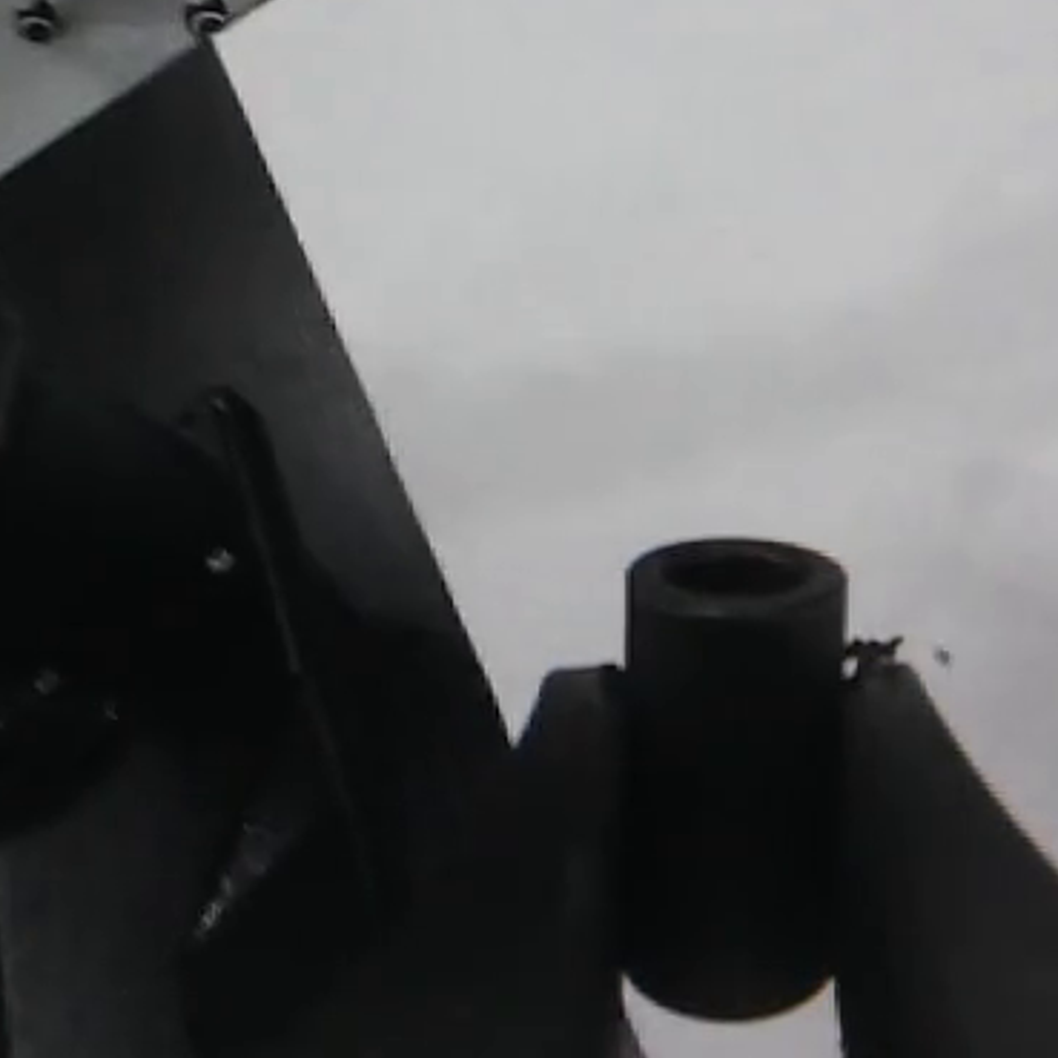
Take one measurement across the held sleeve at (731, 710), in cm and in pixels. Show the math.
Physical span: about 3.6 cm
Opposite edges: (718, 1020), (739, 541)
Apparent span = sqrt((739 - 718)^2 + (1020 - 541)^2) = 479 px
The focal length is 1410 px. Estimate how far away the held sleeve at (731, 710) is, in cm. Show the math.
Depth = focal length * physical span / apparent span = 1410 * 3.6 / 479 = 10.6 cm
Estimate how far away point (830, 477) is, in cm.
42.3
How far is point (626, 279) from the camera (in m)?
0.50
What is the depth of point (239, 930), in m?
0.41
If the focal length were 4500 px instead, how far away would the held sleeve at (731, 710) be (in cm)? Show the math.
Depth = focal length * physical span / apparent span = 4500 * 3.6 / 479 = 33.8 cm
